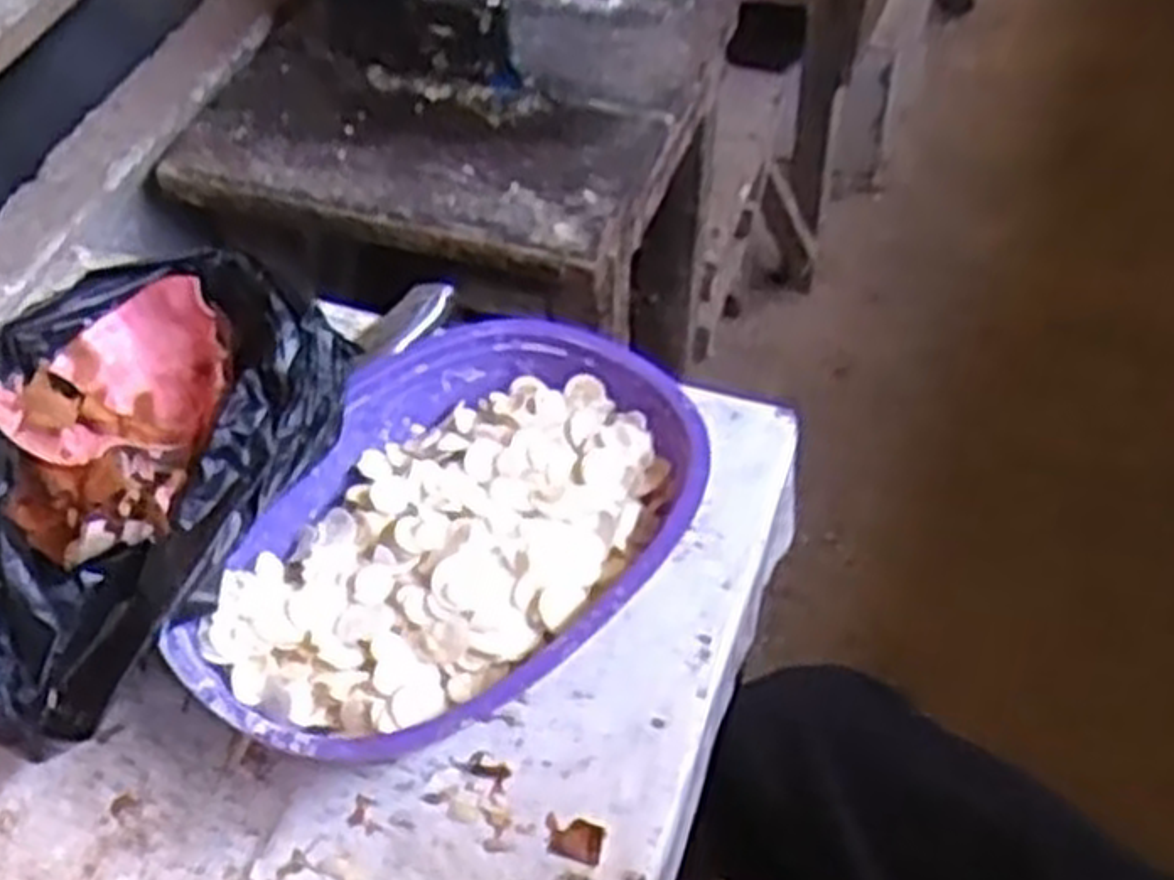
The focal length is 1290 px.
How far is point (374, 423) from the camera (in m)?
0.654
